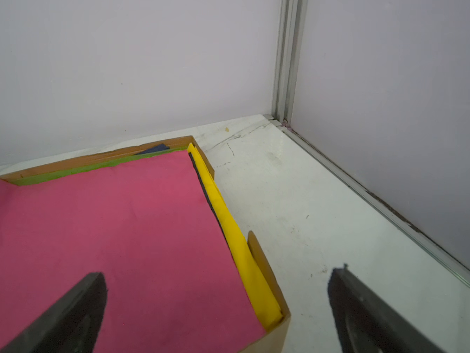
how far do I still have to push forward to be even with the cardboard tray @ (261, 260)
53 millimeters
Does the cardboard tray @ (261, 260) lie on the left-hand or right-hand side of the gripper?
Right
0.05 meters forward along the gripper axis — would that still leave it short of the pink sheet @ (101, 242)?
Yep
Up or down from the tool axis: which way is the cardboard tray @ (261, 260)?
Down
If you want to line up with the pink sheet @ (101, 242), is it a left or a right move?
Left
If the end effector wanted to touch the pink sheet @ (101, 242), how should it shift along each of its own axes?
87 millimeters left, 52 millimeters down and 67 millimeters forward
